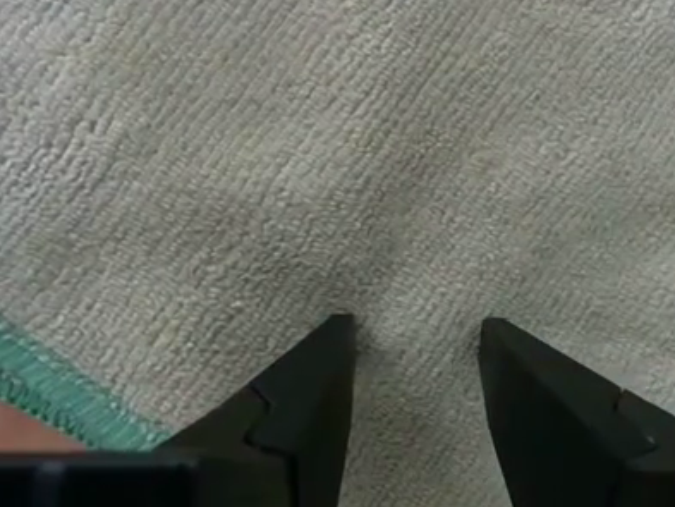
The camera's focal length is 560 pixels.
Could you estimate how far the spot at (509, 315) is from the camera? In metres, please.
0.108 m
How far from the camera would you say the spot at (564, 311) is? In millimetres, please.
109 mm
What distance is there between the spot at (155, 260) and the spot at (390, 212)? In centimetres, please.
4.4 cm
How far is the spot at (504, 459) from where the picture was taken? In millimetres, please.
88 mm
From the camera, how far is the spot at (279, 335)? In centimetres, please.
10.4 cm
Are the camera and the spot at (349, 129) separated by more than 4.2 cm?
yes
